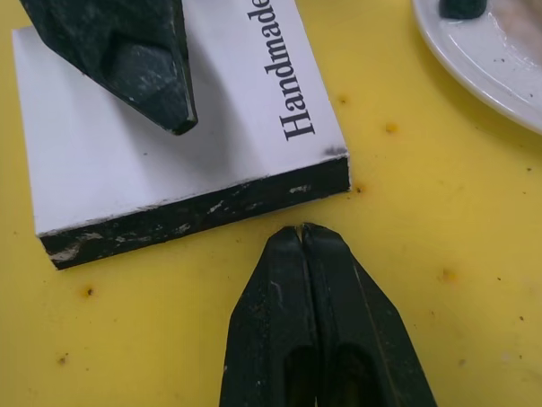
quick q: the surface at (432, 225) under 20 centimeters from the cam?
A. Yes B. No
A. Yes
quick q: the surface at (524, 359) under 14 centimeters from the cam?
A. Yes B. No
A. Yes
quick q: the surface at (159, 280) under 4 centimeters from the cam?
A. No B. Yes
A. No
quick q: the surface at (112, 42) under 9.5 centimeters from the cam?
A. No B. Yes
B. Yes
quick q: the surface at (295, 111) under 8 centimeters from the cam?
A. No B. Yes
A. No
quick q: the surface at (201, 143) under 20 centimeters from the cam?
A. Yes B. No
A. Yes
